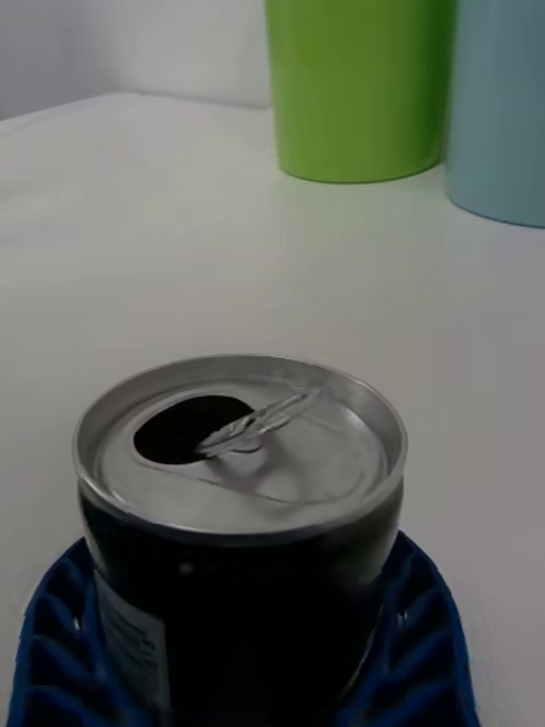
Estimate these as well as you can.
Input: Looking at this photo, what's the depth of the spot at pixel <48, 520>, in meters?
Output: ~0.21 m
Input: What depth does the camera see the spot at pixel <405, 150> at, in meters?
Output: ~0.47 m
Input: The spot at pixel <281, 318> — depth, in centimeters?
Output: ~32 cm
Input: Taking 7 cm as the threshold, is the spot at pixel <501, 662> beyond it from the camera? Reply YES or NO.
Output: YES
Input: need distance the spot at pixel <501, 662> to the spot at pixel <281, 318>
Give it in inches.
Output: ~8 in
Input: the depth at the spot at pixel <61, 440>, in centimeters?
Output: ~25 cm
